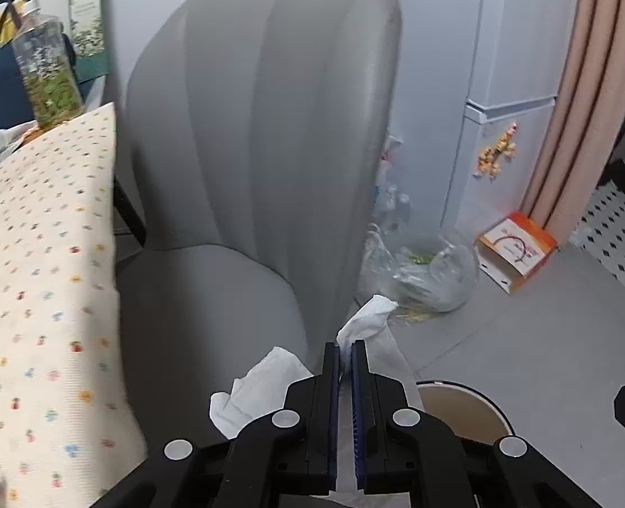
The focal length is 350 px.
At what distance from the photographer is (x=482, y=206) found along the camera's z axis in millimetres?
965

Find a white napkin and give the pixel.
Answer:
(263, 383)

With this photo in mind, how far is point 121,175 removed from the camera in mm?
939

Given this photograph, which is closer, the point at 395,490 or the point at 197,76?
the point at 395,490

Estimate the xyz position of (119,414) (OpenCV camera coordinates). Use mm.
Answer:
(-111, 89, 157)

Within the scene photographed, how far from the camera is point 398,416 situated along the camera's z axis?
7.4cm

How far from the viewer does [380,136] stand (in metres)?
0.285

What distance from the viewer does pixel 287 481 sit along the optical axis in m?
0.061

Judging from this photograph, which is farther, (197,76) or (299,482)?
(197,76)

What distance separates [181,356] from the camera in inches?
18.59

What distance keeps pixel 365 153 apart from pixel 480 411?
39.5cm

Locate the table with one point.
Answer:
[5, 265]

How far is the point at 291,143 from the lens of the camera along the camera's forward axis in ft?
1.355

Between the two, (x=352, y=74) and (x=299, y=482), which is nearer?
(x=299, y=482)

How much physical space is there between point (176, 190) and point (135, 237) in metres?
0.527

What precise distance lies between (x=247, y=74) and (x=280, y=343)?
0.387 m

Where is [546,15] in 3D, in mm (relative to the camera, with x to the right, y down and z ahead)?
(570, -617, 561)

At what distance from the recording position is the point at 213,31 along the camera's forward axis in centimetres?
42.8

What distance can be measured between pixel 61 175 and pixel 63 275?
17.3cm
